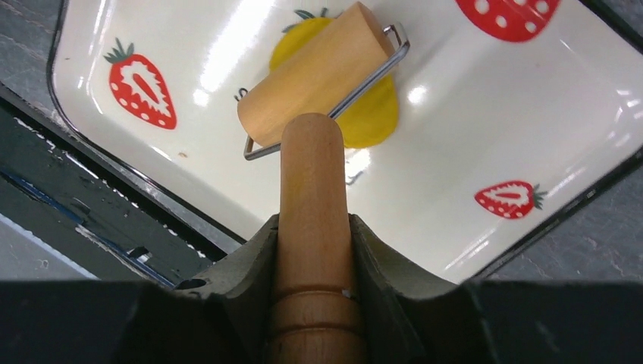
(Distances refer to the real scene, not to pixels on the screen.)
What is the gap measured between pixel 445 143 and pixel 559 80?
0.243ft

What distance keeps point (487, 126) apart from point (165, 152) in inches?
9.45

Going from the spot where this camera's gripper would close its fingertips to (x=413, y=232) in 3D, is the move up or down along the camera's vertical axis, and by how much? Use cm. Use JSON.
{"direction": "down", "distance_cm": 2.2}

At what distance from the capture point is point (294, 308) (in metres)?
0.099

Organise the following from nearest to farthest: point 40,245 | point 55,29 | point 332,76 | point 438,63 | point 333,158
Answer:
point 333,158 < point 332,76 < point 438,63 < point 55,29 < point 40,245

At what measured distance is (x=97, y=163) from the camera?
11.20 inches

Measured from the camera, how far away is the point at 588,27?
17.9cm

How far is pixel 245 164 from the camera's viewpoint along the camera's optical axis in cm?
25.6

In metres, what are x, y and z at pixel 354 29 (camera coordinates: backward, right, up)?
(-0.167, 0.018, 0.079)

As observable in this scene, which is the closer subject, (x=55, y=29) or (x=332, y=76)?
(x=332, y=76)

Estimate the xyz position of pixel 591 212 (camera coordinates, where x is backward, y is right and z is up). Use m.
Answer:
(-0.231, 0.193, -0.021)

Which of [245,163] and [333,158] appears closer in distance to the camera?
[333,158]

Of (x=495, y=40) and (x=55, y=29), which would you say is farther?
(x=55, y=29)

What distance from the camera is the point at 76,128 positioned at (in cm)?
25.0

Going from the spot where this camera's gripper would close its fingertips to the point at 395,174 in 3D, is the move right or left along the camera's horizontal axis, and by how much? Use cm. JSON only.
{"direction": "right", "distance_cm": 5.6}

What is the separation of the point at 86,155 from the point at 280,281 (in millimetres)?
265

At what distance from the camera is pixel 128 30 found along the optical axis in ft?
0.738

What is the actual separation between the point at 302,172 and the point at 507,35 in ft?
0.511

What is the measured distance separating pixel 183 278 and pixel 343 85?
25.7 cm

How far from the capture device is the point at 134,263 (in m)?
0.323

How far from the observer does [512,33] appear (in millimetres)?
189

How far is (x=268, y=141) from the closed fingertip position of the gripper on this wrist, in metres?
0.075

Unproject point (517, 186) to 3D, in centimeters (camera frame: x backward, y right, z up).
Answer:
(-22.8, 13.9, -0.2)

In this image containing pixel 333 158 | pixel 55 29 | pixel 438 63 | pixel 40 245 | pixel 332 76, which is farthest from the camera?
pixel 40 245

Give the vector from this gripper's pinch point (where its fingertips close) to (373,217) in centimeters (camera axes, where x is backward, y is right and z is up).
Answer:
(-10.9, 4.3, -1.0)

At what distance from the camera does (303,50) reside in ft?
0.594

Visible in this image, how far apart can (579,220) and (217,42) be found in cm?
28.5
